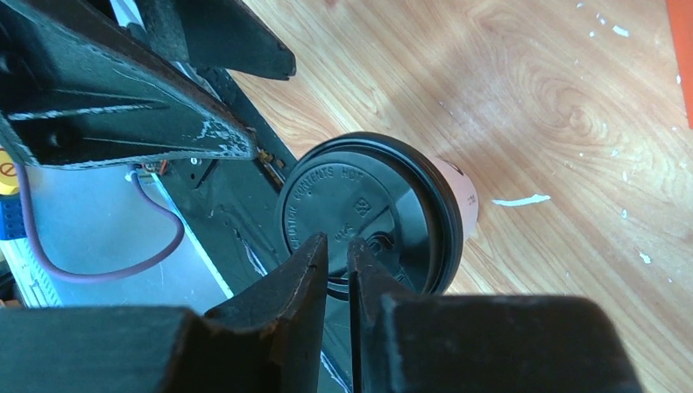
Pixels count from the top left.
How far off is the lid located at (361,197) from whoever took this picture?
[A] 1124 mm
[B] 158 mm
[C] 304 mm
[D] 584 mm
B
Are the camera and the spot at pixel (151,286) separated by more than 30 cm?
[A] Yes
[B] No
A
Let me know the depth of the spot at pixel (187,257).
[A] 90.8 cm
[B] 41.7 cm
B
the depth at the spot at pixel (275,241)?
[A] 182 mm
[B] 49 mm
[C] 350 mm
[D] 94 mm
C
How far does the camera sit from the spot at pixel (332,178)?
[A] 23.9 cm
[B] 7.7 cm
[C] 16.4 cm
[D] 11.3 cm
C
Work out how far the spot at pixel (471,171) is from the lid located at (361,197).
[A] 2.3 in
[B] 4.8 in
B
